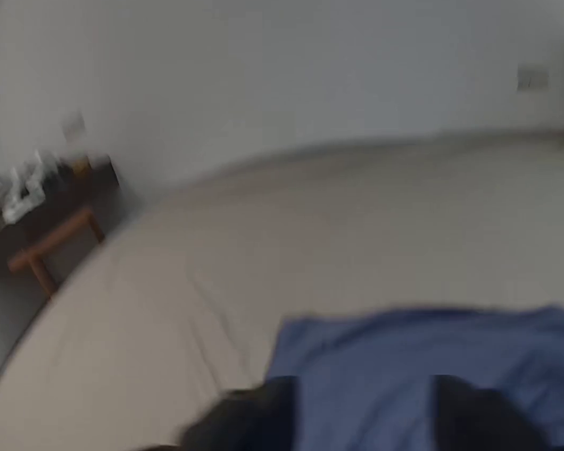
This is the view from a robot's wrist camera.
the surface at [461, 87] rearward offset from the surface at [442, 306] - 66.8cm.
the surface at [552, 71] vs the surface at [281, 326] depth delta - 44.8cm.
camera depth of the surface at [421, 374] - 26.8cm.
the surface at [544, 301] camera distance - 27.7cm.
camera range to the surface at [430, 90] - 104.3cm.
